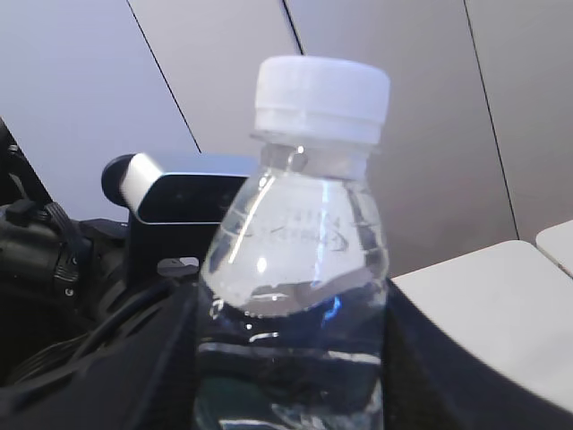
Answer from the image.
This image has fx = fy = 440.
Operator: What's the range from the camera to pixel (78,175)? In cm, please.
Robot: Depth: 127 cm.
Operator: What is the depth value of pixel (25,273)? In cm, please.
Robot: I'd estimate 29 cm.
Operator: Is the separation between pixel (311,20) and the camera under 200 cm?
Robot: yes
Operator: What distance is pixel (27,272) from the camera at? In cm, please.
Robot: Pixel (27,272) sits about 29 cm away.
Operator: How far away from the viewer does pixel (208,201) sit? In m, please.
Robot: Close to 0.18 m.
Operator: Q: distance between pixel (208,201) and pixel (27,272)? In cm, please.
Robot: ~18 cm
